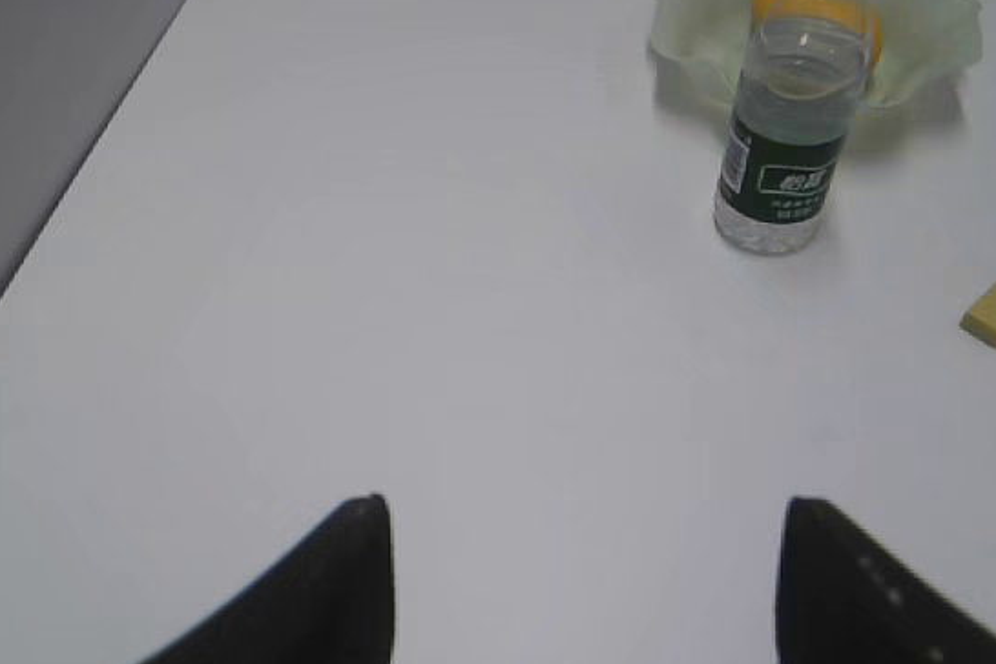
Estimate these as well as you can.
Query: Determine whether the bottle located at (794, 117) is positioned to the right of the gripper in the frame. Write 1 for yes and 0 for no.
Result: 1
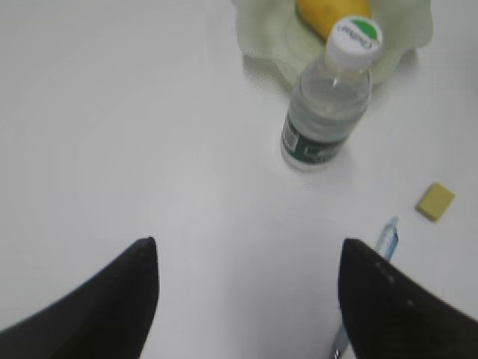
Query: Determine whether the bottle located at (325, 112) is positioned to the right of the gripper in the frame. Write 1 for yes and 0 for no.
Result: 1
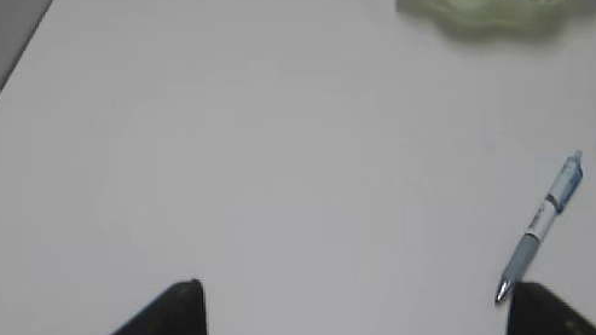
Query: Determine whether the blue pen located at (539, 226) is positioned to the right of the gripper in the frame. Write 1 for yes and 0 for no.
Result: 1
